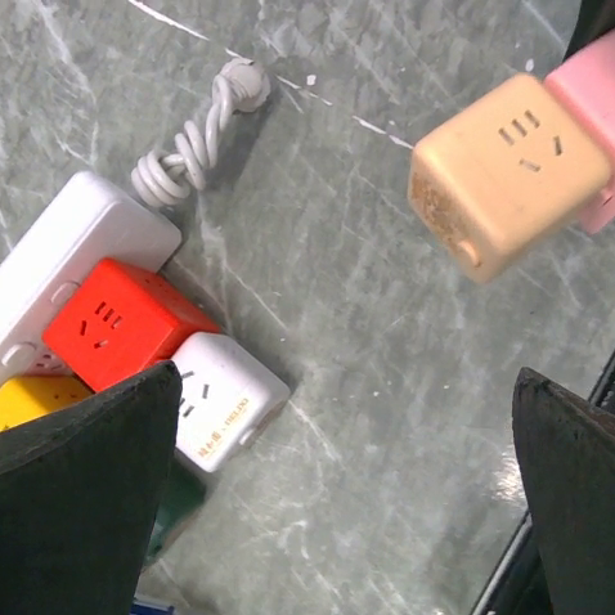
Q: If a waterline drawn on the image rose steadily from its bottom edge, which of the cream cube socket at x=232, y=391 or the beige cube plug would it reach last?
A: the beige cube plug
Q: If the image is read out row by row starting from the top, is the beige cube plug reached before the cream cube socket?
A: yes
Q: Shove the cream cube socket away from the beige cube plug: does it go left or right in this picture?
A: left
Q: With pixel x growing to the right, is the gripper's x-coordinate larger or smaller than the cream cube socket's in the camera image?
A: larger
Q: Which thirds line would the beige cube plug have to cross the centre of the frame to reach: right or left?
A: left
